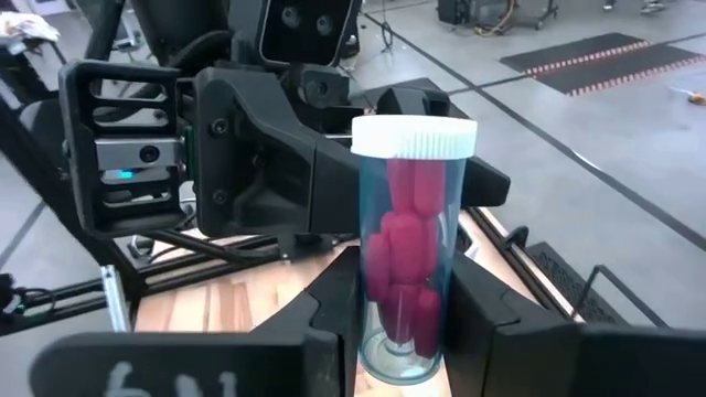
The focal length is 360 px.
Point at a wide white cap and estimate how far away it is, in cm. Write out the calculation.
Location: (410, 137)
Edges: (352, 135), (476, 139)
Apparent span = √((476 − 352)² + (139 − 135)²) = 124 px
True span ≈ 2.7 cm
Distance = focal length × true span ÷ apparent span = 360 × 2.7 ÷ 124 = 7.8 cm
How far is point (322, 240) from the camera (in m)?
0.788
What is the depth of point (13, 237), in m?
2.369
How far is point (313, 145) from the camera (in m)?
0.109
